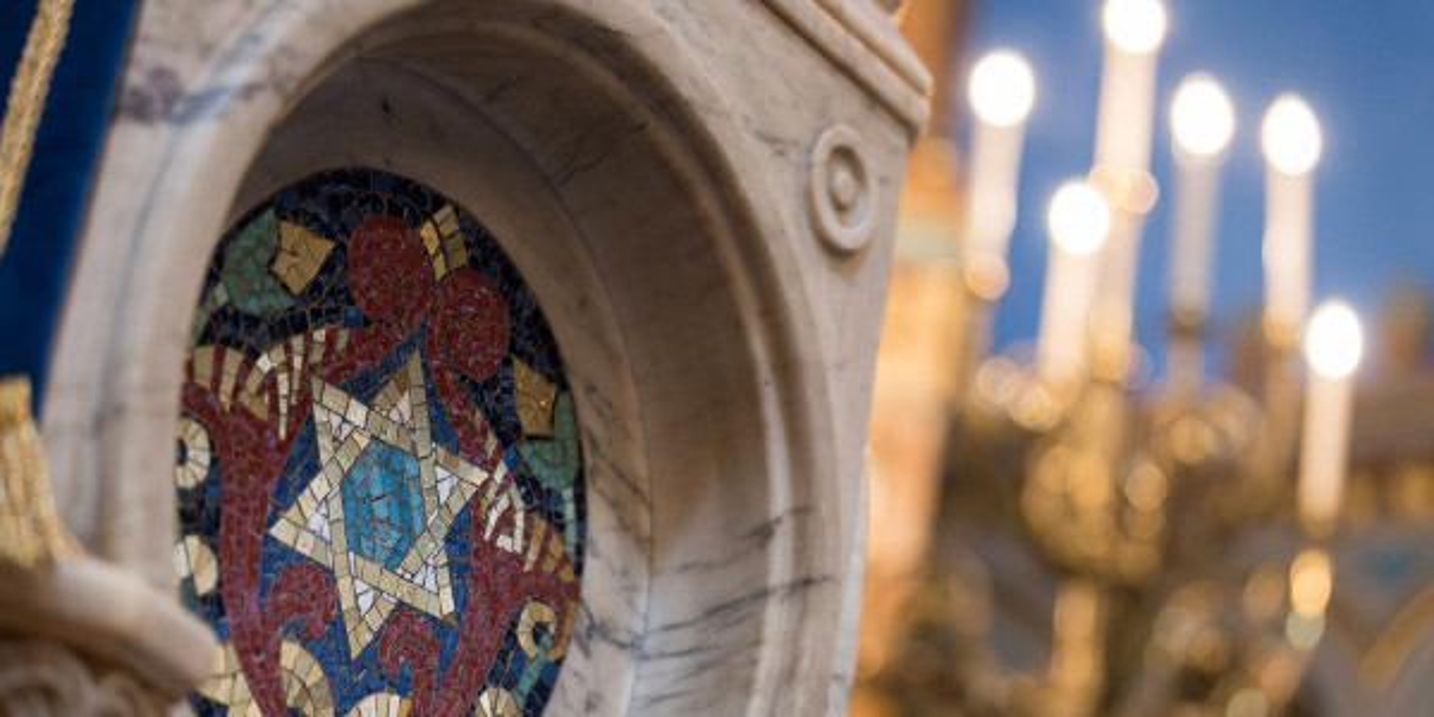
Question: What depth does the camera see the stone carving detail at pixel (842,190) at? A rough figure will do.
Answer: ~1.8 m

